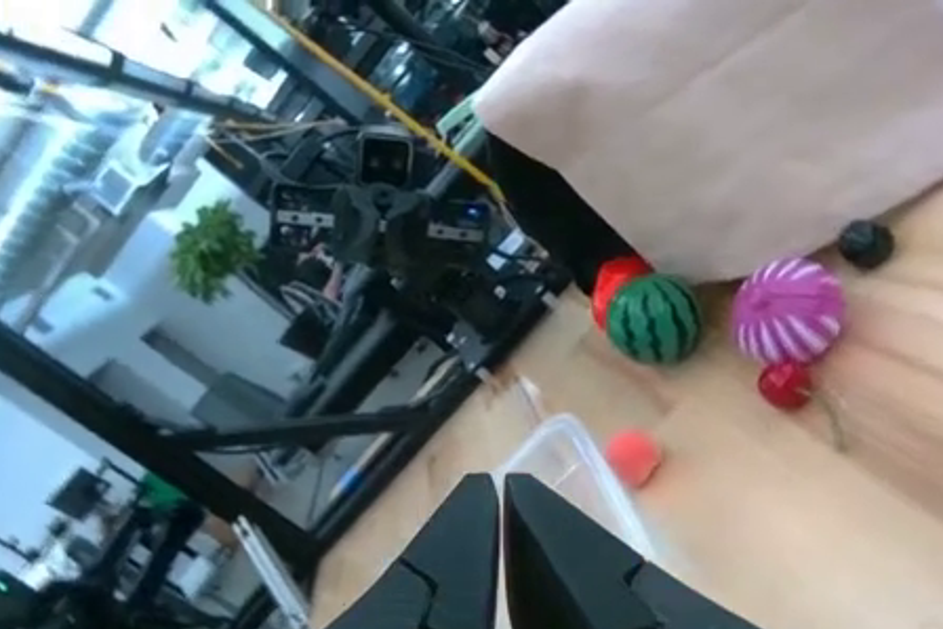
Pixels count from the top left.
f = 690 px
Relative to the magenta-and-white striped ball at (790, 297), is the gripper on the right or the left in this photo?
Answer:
left
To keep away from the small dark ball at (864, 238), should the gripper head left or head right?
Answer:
left
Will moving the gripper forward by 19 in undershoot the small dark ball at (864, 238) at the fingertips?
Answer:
no
